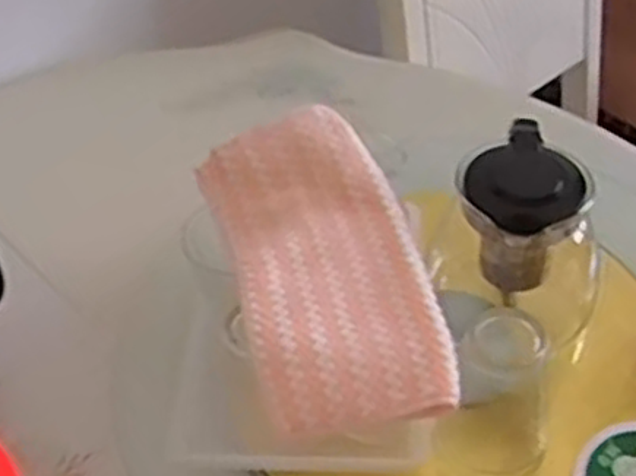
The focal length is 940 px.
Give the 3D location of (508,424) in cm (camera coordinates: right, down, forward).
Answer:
(13.2, 12.9, 63.7)

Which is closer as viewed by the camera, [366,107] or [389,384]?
[389,384]

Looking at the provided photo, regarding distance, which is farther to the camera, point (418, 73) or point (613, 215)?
point (418, 73)

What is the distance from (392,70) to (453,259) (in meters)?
0.343

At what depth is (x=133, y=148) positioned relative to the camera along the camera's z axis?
1.067 metres

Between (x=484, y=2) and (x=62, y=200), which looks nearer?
(x=62, y=200)

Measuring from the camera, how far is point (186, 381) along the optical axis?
24.33 inches

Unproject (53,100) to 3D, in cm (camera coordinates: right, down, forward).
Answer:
(-29.1, -15.1, 110.0)

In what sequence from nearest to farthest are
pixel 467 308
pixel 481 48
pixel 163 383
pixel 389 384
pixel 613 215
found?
pixel 389 384
pixel 163 383
pixel 467 308
pixel 613 215
pixel 481 48

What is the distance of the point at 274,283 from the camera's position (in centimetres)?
57.8

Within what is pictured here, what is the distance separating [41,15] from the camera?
115.4 cm

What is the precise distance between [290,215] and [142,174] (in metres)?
0.464

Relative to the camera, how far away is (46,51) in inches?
46.07

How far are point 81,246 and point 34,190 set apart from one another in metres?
0.084

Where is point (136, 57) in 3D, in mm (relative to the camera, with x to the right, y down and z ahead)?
(-199, -200, 1100)

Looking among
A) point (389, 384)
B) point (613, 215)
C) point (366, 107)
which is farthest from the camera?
point (366, 107)

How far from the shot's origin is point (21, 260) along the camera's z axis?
1.093 m

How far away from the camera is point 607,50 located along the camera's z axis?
1.509 metres

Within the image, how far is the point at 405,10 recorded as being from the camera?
3.588ft

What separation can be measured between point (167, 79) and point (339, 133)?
46.4 cm

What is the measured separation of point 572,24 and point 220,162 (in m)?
0.916

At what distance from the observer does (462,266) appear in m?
0.739

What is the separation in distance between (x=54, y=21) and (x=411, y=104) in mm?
438
